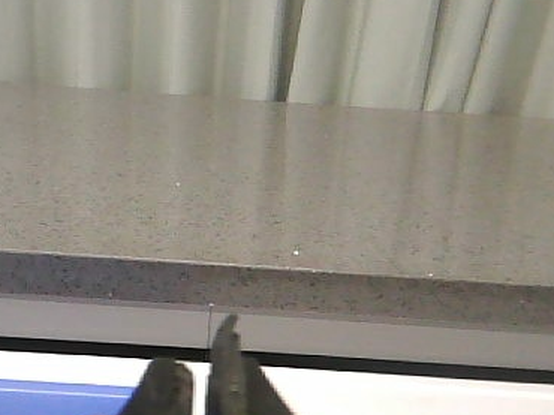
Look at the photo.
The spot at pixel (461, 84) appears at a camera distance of 118.7 cm.
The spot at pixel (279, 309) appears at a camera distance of 61.5 cm.
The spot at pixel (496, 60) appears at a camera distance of 117.8 cm.
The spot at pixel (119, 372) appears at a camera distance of 59.4 cm.
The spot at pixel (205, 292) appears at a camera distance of 60.5 cm.
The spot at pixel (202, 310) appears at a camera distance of 61.2 cm.
